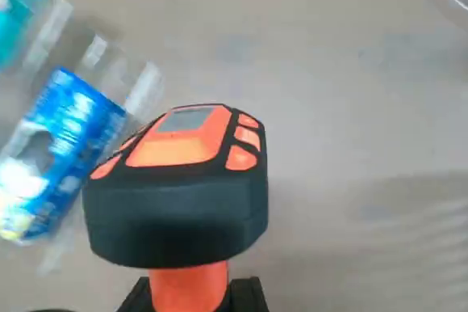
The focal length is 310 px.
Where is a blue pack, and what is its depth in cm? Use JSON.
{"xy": [73, 124], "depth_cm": 31.0}
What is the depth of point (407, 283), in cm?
36.1
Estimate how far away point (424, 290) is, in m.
0.360
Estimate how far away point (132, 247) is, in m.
0.079
